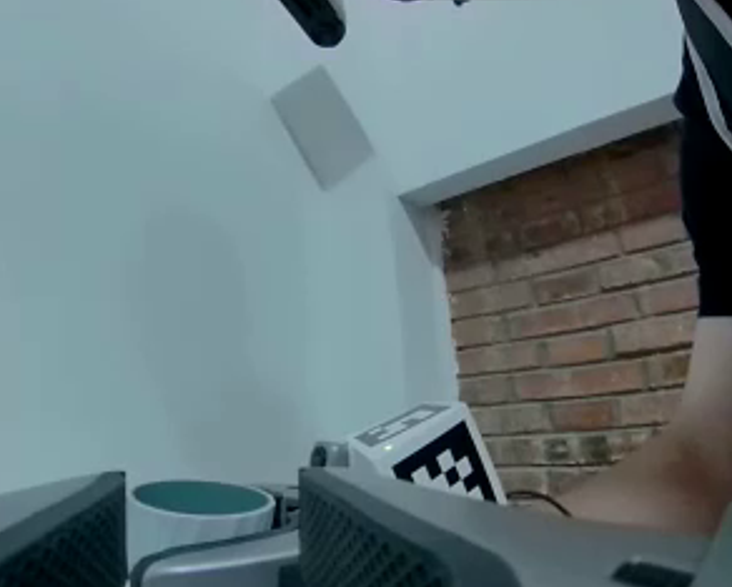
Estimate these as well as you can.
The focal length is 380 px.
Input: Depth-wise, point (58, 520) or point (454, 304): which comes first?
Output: Point (58, 520)
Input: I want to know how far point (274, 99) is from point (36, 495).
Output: 84 cm
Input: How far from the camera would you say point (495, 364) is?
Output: 79 cm
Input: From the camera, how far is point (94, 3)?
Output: 41 cm
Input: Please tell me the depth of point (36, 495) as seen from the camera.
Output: 5 cm
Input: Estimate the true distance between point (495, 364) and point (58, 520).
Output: 81 cm
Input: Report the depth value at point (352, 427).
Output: 68 cm
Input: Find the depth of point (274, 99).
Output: 75 cm
